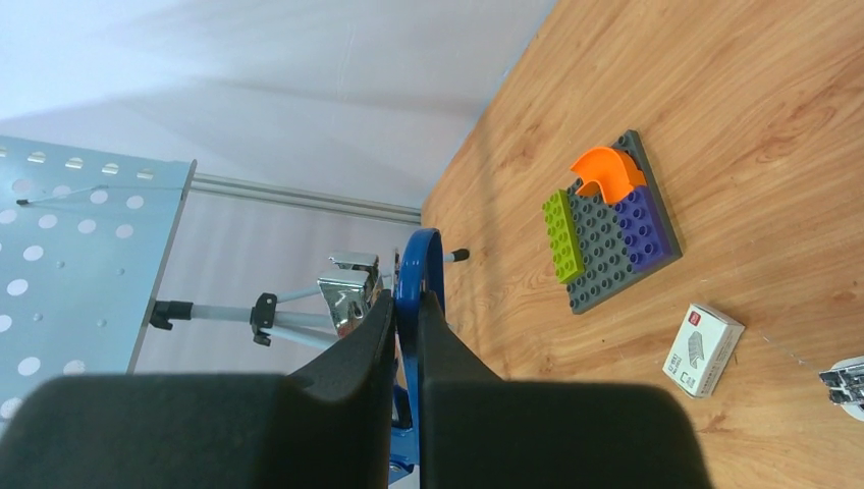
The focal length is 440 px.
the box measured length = 58 millimeters
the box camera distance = 281 millimeters
